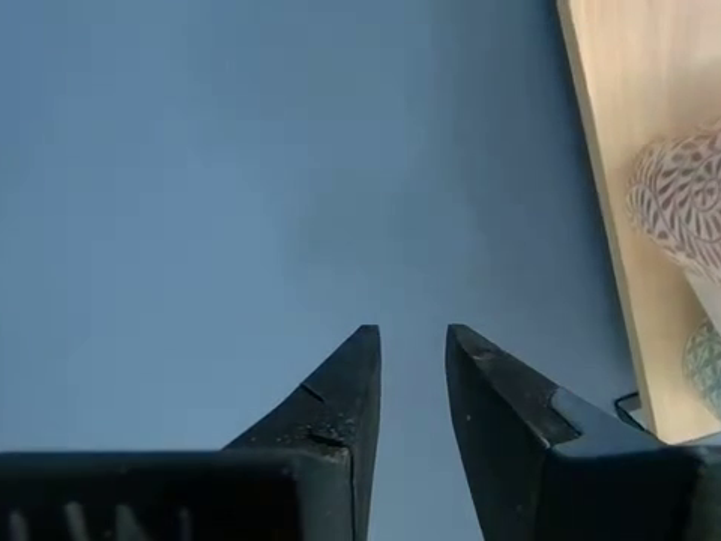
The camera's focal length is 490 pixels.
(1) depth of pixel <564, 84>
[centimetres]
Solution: The camera is 28.8 cm from pixel <564, 84>.
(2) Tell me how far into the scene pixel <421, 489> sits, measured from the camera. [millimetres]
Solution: I'd estimate 327 mm.
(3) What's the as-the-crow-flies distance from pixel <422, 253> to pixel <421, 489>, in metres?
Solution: approx 0.160 m
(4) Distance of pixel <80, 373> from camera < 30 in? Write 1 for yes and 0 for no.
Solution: 1
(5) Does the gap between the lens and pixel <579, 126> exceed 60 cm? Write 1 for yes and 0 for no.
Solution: 0
